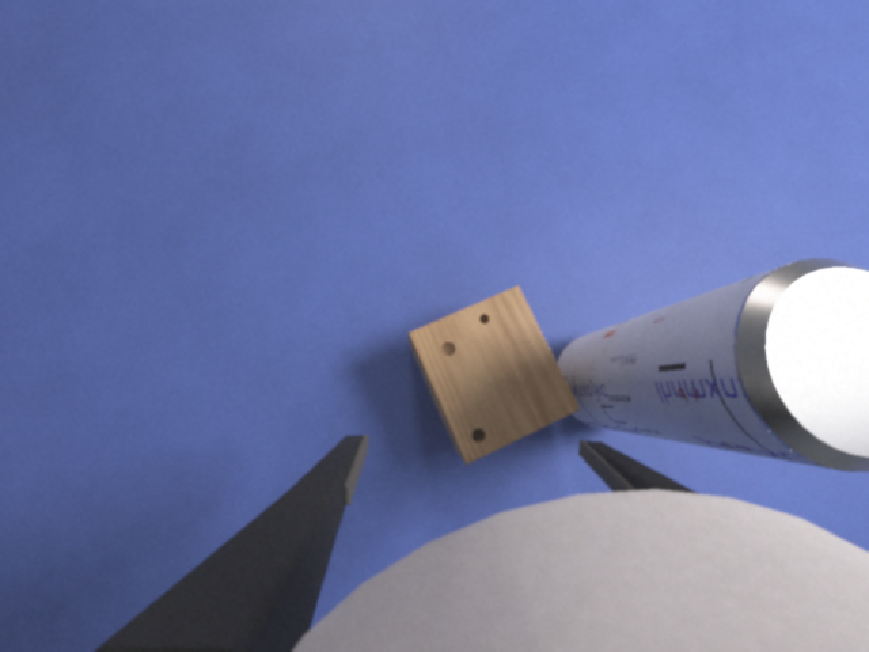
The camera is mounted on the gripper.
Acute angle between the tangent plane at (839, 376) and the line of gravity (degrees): 90 degrees
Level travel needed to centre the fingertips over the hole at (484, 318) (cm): 5.3 centimeters
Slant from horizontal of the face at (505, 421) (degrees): 0 degrees
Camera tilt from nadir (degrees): 10 degrees
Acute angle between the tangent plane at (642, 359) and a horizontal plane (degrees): 90 degrees
